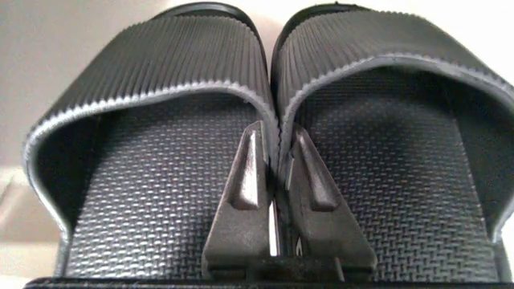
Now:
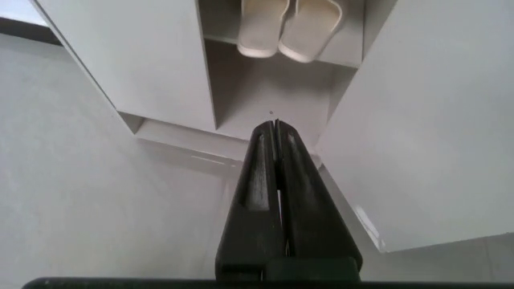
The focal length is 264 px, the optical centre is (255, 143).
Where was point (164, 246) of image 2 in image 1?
out of view
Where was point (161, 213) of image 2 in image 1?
out of view
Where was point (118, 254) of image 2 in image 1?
out of view
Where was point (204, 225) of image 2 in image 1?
out of view
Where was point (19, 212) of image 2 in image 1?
out of view
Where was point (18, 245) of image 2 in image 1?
out of view
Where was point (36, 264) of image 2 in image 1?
out of view
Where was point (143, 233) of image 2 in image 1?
out of view
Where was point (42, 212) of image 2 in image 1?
out of view
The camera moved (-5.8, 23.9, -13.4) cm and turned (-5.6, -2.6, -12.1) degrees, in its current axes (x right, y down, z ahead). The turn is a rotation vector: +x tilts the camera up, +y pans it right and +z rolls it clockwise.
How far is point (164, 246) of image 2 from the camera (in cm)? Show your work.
In image 1: out of view, so can't triangulate
Estimated depth ≈ 72.1 cm
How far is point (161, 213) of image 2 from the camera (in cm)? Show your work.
In image 1: out of view, so can't triangulate
Estimated depth ≈ 76.4 cm
